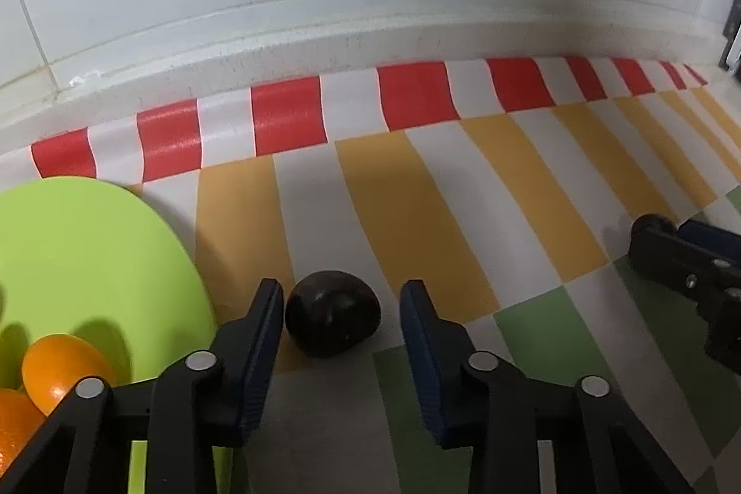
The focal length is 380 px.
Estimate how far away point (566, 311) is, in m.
0.128
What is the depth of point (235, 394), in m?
0.070
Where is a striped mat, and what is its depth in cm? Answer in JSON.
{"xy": [426, 206], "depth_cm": 16.5}
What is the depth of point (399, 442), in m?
0.101
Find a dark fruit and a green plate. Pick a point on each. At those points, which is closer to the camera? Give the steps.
Dark fruit: at (331, 321), depth ≈ 11.0 cm
Green plate: at (83, 243), depth ≈ 13.7 cm
Compare the depths: 11.0 < 13.7
Answer: dark fruit
